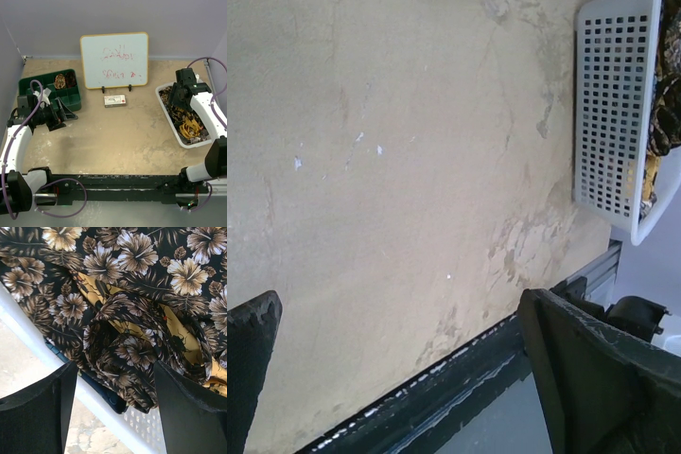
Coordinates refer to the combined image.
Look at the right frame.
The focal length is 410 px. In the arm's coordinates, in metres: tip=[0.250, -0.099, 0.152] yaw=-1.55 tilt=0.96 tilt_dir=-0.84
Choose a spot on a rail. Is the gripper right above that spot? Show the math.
Rail: pixel (447, 374)
Going straight down, the gripper lands at: (235, 228)
Offset right in the image ≈ 0.215 m
Offset up in the image ≈ -0.215 m
Image right, in the arm's axes = (cos(yaw), sin(yaw)) = (cos(-1.55), sin(-1.55)) = (0.021, -1.000)
Image up, in the arm's axes = (-sin(yaw), cos(yaw)) = (1.000, 0.021)
Move = offset right × image right + offset up × image up = 0.215 × (0.021, -1.000) + (-0.215) × (1.000, 0.021) = (-0.210, -0.220) m
Goal = tip + move = (0.250, -0.099) + (-0.210, -0.220) = (0.040, -0.319) m
Length of the move = √((-0.210)² + (-0.220)²) = 0.304 m
Lined up (within 0.02 m)? 0.304 ≥ 0.02, so no
